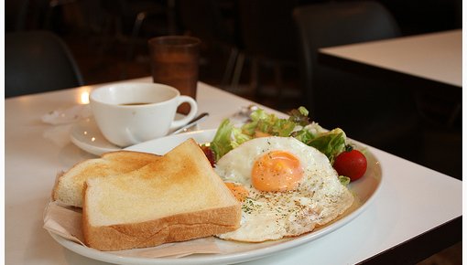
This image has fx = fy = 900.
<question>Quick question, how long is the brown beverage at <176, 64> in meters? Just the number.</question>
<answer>0.093</answer>
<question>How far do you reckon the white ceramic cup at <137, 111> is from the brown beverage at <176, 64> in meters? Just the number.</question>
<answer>0.169</answer>
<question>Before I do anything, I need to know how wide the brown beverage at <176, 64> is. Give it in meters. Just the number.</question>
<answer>0.059</answer>
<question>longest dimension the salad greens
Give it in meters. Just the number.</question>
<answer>0.125</answer>
